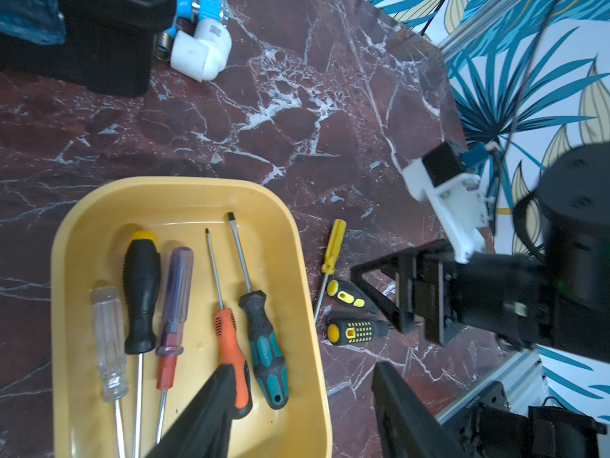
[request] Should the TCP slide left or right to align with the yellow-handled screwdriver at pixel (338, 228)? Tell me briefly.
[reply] Right, I think.
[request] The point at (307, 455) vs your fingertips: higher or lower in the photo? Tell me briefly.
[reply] The point at (307, 455) is lower in the photo.
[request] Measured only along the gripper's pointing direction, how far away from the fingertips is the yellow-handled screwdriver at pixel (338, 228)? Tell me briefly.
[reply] The yellow-handled screwdriver at pixel (338, 228): 23.1 centimeters.
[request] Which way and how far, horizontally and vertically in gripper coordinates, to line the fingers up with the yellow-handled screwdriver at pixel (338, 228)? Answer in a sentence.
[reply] The gripper should go 4.5 centimeters right and 6.0 centimeters down.
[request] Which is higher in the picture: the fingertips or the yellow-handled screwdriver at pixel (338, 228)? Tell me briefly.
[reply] In the picture, the yellow-handled screwdriver at pixel (338, 228) appears higher than the fingertips.
